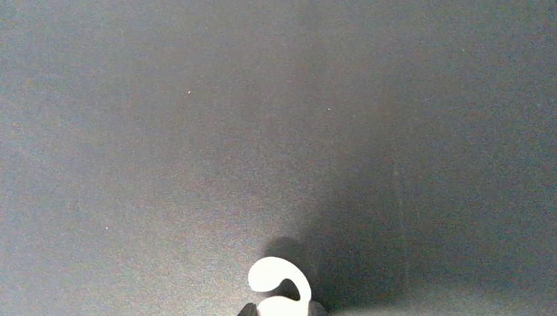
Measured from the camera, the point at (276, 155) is 121 mm away.
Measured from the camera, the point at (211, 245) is 130 mm away.
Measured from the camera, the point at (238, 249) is 125 mm away.
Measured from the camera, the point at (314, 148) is 115 mm away.
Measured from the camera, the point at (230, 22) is 131 mm away.
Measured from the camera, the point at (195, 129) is 135 mm away.
